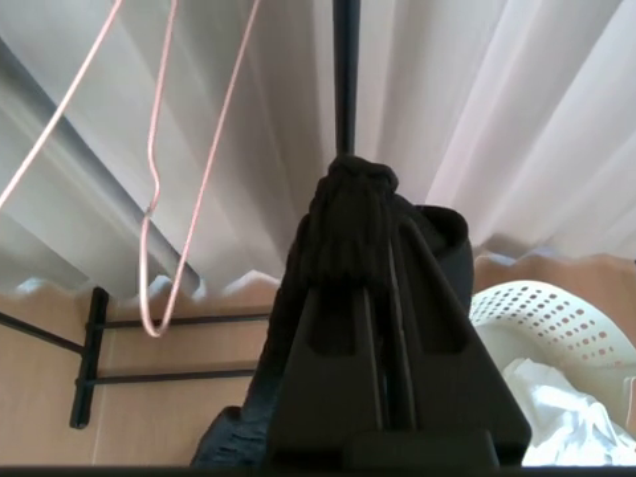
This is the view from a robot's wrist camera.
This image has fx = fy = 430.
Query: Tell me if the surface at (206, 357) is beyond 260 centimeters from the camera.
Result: No.
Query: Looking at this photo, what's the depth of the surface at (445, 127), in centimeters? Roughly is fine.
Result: The camera is 74 centimeters from the surface at (445, 127).
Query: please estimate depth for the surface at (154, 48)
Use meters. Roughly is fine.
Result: About 0.60 meters.
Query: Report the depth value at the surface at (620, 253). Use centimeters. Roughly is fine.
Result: It's 134 centimeters away.
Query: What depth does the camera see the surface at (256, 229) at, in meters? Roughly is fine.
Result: Looks like 1.05 meters.
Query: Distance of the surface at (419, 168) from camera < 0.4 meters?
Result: No.
